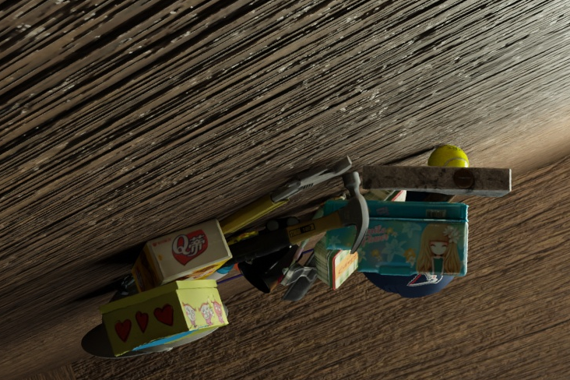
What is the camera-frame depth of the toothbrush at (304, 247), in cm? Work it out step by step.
Edge pixels: (317, 209), (305, 277)
True size parallel to the image plane ≈ 12.7 cm
Apparent size = √((317 − 305)² + (277 − 209)²) = 69 px
Focal length ≈ 710 px
Distance = focal length × true size / apparent size = 710 × 12.7 / 69 = 130.7 cm
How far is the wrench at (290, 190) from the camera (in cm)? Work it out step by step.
Edge pixels: (221, 229), (350, 158)
True size parallel to the image plane ≈ 20.5 cm
Apparent size = √((350 − 221)² + (229 − 158)²) = 147 px
Distance = focal length × true size / apparent size = 710 × 20.5 / 147 = 99.0 cm
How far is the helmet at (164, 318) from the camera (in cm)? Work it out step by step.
Edge pixels: (81, 343), (221, 299)
True size parallel to the image plane ≈ 26.5 cm
Apparent size = √((221 − 81)² + (343 − 299)²) = 147 px
Distance = focal length × true size / apparent size = 710 × 26.5 / 147 = 128.0 cm
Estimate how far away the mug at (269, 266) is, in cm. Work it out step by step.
Edge pixels: (239, 269), (300, 247)
True size parallel to the image plane ≈ 12.4 cm
Apparent size = √((300 − 239)² + (269 − 247)²) = 65 px
Distance = focal length × true size / apparent size = 710 × 12.4 / 65 = 135.4 cm
